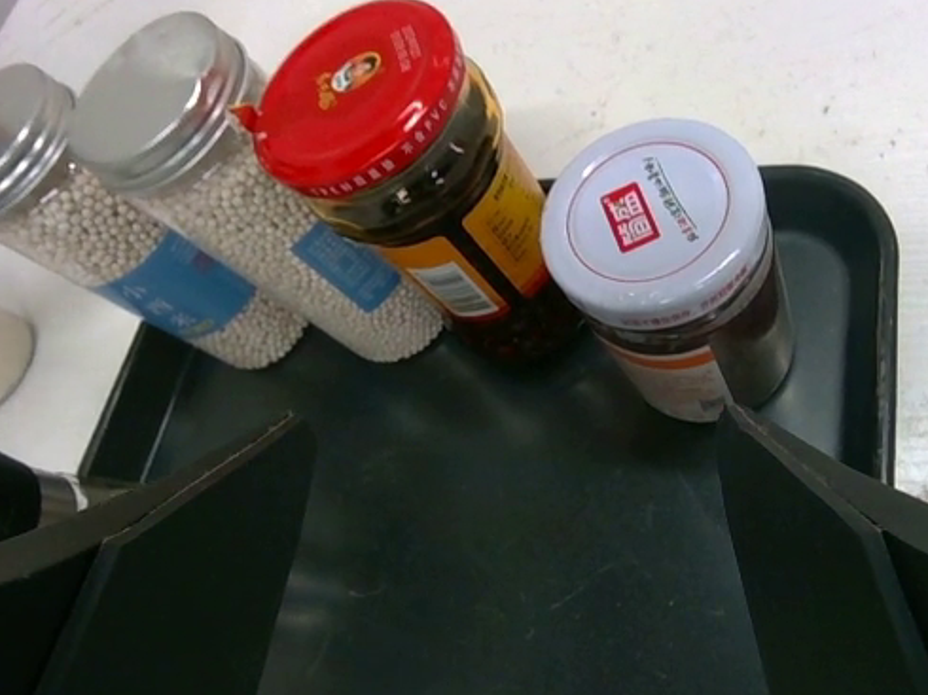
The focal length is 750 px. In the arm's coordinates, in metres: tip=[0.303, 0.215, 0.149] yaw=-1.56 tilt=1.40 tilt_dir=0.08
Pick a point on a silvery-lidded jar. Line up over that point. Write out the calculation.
Silvery-lidded jar: pixel (6, 177)
Where the gripper would land: (671, 558)
Offset right in the image ~ -0.171 m
Offset up in the image ~ 0.107 m
Image right, in the arm's axes = (cos(yaw), sin(yaw)) = (cos(-1.56), sin(-1.56)) = (0.011, -1.000)
Image up, in the arm's axes = (-sin(yaw), cos(yaw)) = (1.000, 0.011)
Move = offset right * image right + offset up * image up = -0.171 * (0.011, -1.000) + 0.107 * (1.000, 0.011) = (0.105, 0.172) m
Goal = tip + move = (0.303, 0.215) + (0.105, 0.172) = (0.408, 0.387) m
Length of the move = sqrt(0.105**2 + 0.172**2) = 0.202 m
Already lined up (within 0.02 m)? 0.202 >= 0.02, so no
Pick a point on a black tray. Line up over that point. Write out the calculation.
Black tray: pixel (516, 603)
Where the gripper would land: (671, 558)
Offset right in the image ~ -0.057 m
Offset up in the image ~ -0.010 m
Image right, in the arm's axes = (cos(yaw), sin(yaw)) = (cos(-1.56), sin(-1.56)) = (0.011, -1.000)
Image up, in the arm's axes = (-sin(yaw), cos(yaw)) = (1.000, 0.011)
Move = offset right * image right + offset up * image up = -0.057 * (0.011, -1.000) + (-0.010) * (1.000, 0.011) = (-0.011, 0.057) m
Goal = tip + move = (0.303, 0.215) + (-0.011, 0.057) = (0.292, 0.272) m
Length of the move = sqrt((-0.011)**2 + 0.057**2) = 0.058 m
Already lined up (within 0.02 m)? 0.058 >= 0.02, so no
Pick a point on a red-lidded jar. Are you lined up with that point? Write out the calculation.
Red-lidded jar: pixel (375, 120)
Where the gripper would land: (671, 558)
Offset right in the image ~ -0.034 m
Offset up in the image ~ 0.086 m
Image right, in the arm's axes = (cos(yaw), sin(yaw)) = (cos(-1.56), sin(-1.56)) = (0.011, -1.000)
Image up, in the arm's axes = (-sin(yaw), cos(yaw)) = (1.000, 0.011)
Move = offset right * image right + offset up * image up = -0.034 * (0.011, -1.000) + 0.086 * (1.000, 0.011) = (0.086, 0.035) m
Goal = tip + move = (0.303, 0.215) + (0.086, 0.035) = (0.389, 0.250) m
Length of the move = sqrt(0.086**2 + 0.035**2) = 0.093 m
Lined up (within 0.02 m)? 0.093 >= 0.02, so no
